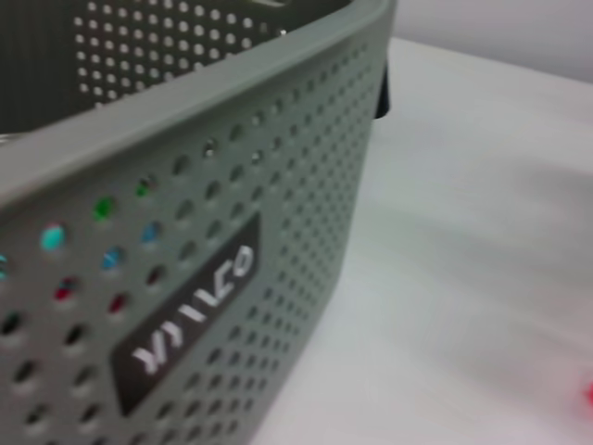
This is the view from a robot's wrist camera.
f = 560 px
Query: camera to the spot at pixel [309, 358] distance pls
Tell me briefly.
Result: The z-distance from the camera to the spot at pixel [309, 358] is 10.4 in.
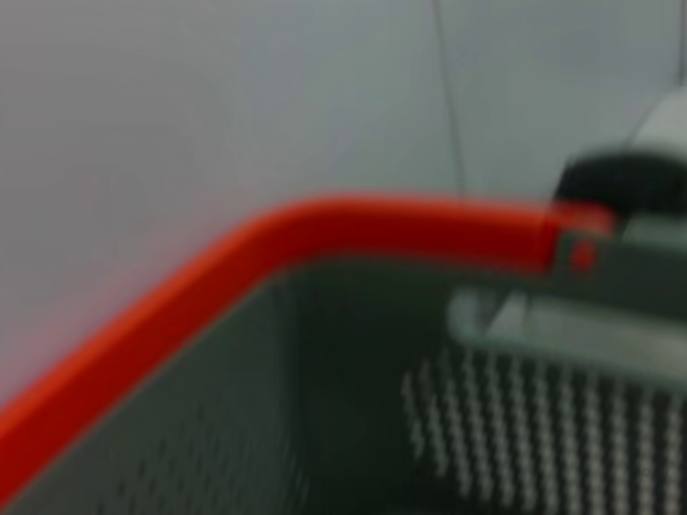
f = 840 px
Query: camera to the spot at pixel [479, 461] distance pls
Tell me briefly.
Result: The z-distance from the camera to the spot at pixel [479, 461] is 14.9 in.
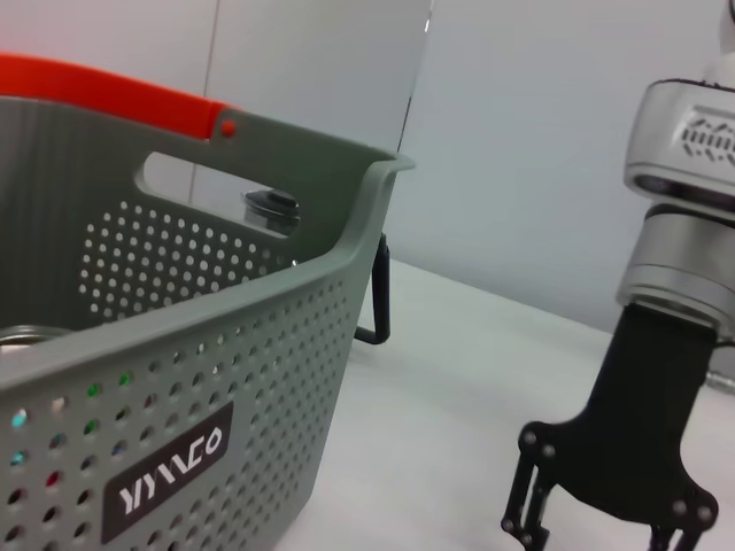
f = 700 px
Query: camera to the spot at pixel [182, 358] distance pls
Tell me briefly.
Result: The z-distance from the camera to the spot at pixel [182, 358] is 7.9 in.
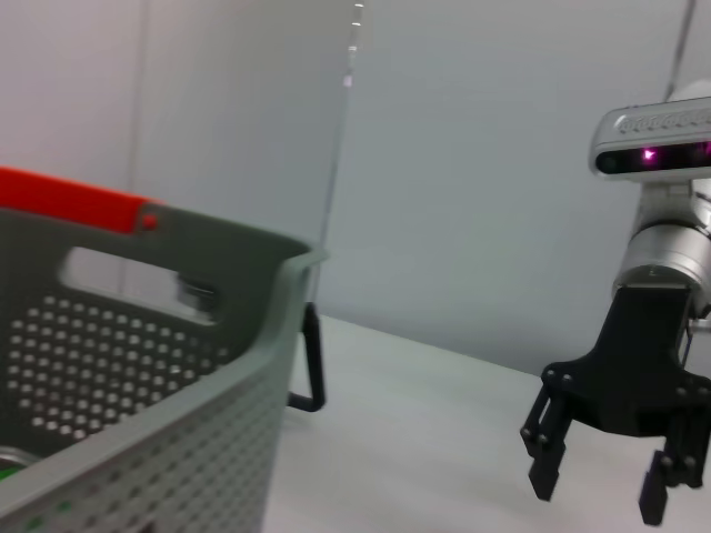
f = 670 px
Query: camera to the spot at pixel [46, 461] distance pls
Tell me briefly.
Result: The z-distance from the camera to the spot at pixel [46, 461] is 6.9 in.
